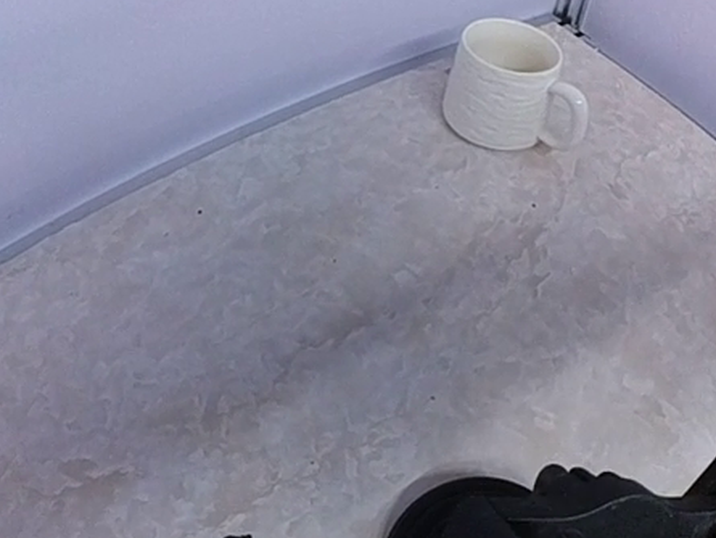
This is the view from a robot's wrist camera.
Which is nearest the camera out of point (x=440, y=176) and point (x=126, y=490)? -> Point (x=126, y=490)
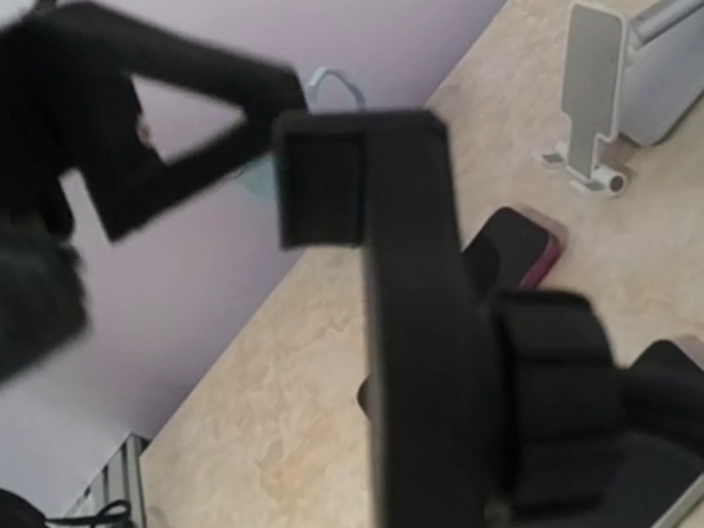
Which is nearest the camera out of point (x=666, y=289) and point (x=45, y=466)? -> Point (x=666, y=289)
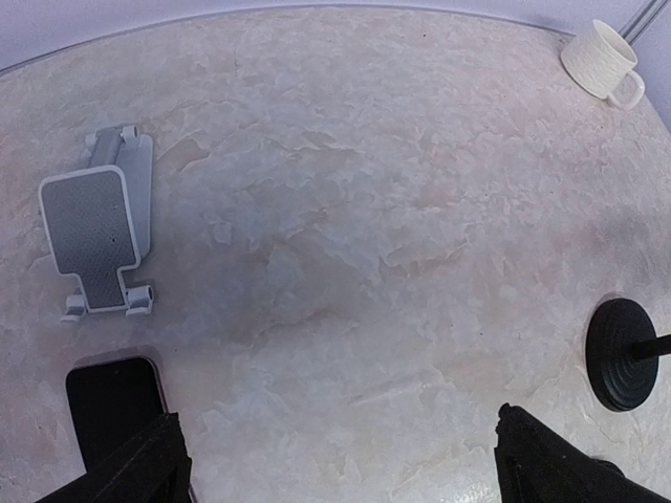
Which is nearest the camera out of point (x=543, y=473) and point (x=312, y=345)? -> Point (x=543, y=473)
